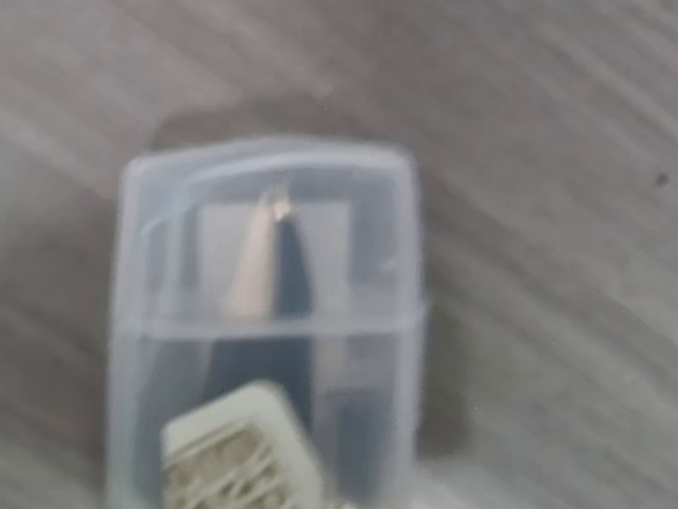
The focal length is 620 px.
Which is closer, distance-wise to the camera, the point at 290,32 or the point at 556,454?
the point at 290,32

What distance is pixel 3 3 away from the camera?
0.265 feet

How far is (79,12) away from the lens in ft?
0.275

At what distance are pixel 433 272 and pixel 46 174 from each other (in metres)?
0.063

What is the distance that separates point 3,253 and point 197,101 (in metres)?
0.037

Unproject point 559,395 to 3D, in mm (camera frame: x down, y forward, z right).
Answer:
(22, 118, 37)

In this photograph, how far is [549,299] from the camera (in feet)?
0.372

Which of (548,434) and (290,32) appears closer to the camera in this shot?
(290,32)

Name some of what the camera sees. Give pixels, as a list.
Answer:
- clear plastic case [263, 422]

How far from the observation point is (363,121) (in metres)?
0.098

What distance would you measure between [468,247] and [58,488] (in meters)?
0.077

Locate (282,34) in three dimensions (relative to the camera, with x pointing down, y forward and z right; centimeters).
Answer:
(-3.1, 9.2, -0.9)

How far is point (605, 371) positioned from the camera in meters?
0.119

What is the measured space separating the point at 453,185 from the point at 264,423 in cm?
4.7

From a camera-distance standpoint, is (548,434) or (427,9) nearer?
(427,9)

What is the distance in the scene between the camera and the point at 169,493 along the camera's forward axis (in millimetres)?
84

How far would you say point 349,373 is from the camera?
10.7 centimetres

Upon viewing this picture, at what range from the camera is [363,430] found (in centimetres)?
11.0
